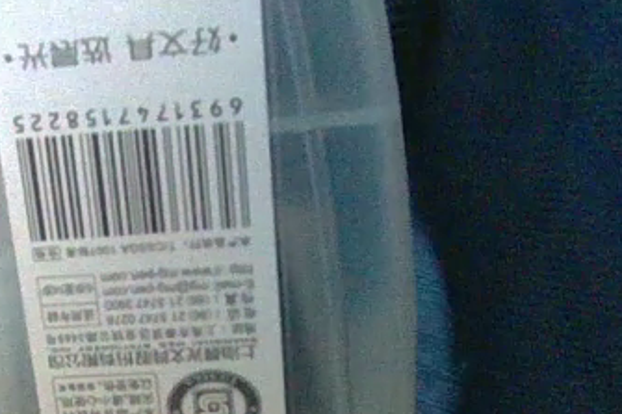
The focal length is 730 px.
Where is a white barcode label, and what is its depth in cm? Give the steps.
Pixel: (129, 80)
Opposite edges: (32, 354), (278, 333)
Apparent size = √((278 - 32)² + (354 - 333)²) = 247 px
Physical size ≈ 2.3 cm
Distance from the camera = focal length · physical size / apparent size = 730 · 2.3 / 247 = 6.8 cm
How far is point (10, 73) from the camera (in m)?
0.062
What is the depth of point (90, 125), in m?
0.063
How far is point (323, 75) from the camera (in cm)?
6.3
